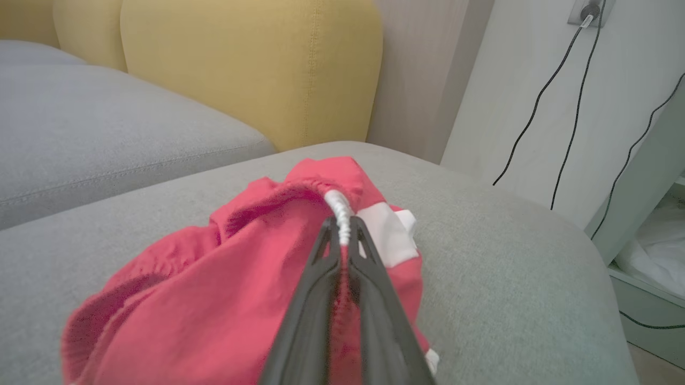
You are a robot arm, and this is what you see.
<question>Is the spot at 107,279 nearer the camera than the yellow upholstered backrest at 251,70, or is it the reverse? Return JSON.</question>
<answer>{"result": "spot at 107,279"}</answer>
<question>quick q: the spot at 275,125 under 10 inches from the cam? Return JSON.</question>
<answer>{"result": false}</answer>
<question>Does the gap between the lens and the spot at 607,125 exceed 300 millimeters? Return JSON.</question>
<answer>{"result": true}</answer>
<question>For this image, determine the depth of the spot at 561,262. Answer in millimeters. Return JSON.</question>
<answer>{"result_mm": 289}</answer>
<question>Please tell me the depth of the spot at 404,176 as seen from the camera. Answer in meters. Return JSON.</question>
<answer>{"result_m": 0.410}</answer>
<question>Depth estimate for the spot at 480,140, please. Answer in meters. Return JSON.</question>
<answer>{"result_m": 0.902}</answer>
